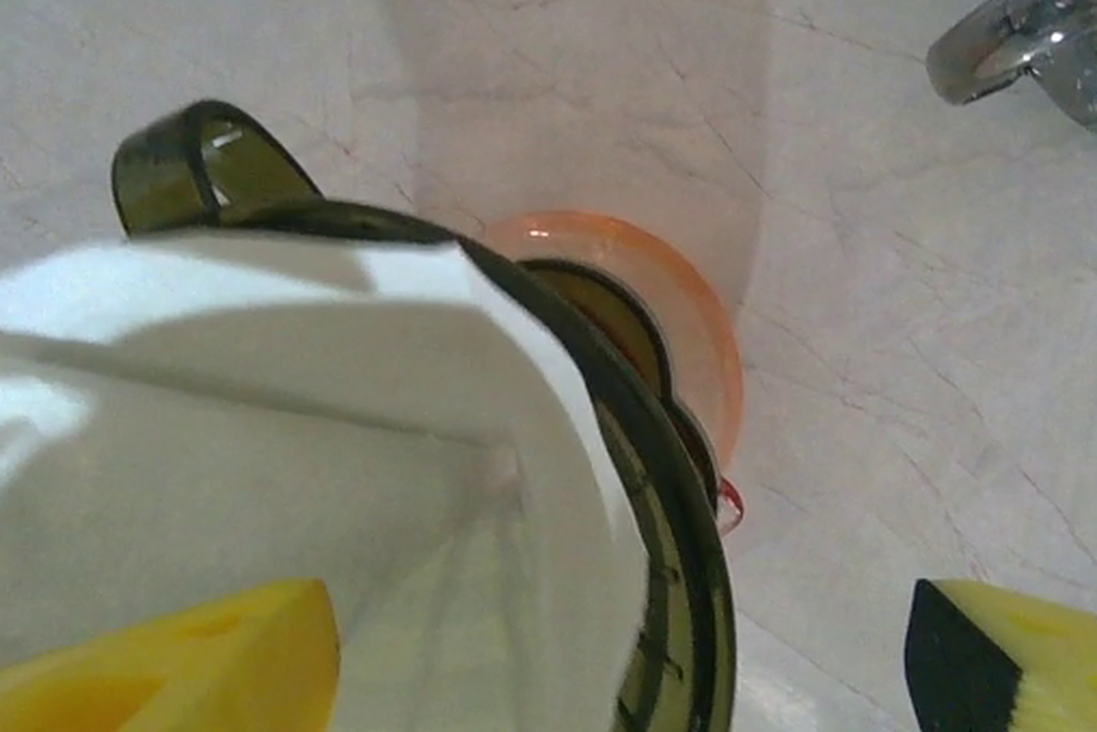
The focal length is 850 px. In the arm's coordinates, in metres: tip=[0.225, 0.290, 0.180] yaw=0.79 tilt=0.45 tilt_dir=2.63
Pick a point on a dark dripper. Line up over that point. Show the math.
Dark dripper: at (674, 538)
Going straight down, the gripper lands at: (628, 607)
Gap right in the picture ≈ 0.006 m
Gap up in the picture ≈ 0.008 m
Picture right, in the arm's axes = (cos(yaw), sin(yaw)) = (cos(0.79), sin(0.79)) = (0.704, 0.710)
Picture up, in the arm's axes = (-sin(yaw), cos(yaw)) = (-0.710, 0.704)
Move = gap right · picture right + gap up · picture up = 0.006 · (0.704, 0.710) + 0.008 · (-0.710, 0.704) = (-0.001, 0.010) m
Goal = tip + move = (0.225, 0.290) + (-0.001, 0.010) = (0.224, 0.300) m
Length of the move = √((-0.001)² + 0.010²) = 0.010 m
Lined up before the move (within 0.02 m)? 0.010 < 0.02, so yes
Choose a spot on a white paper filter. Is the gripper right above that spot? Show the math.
White paper filter: at (251, 407)
Going straight down, the gripper lands at: (628, 607)
Gap right in the picture ≈ -0.058 m
Gap up in the picture ≈ 0.020 m
Picture right, in the arm's axes = (cos(yaw), sin(yaw)) = (cos(0.79), sin(0.79)) = (0.704, 0.710)
Picture up, in the arm's axes = (-sin(yaw), cos(yaw)) = (-0.710, 0.704)
Move = gap right · picture right + gap up · picture up = -0.058 · (0.704, 0.710) + 0.020 · (-0.710, 0.704) = (-0.055, -0.027) m
Goal = tip + move = (0.225, 0.290) + (-0.055, -0.027) = (0.170, 0.263) m
Length of the move = √((-0.055)² + (-0.027)²) = 0.061 m
Lined up (within 0.02 m)? 0.061 ≥ 0.02, so no
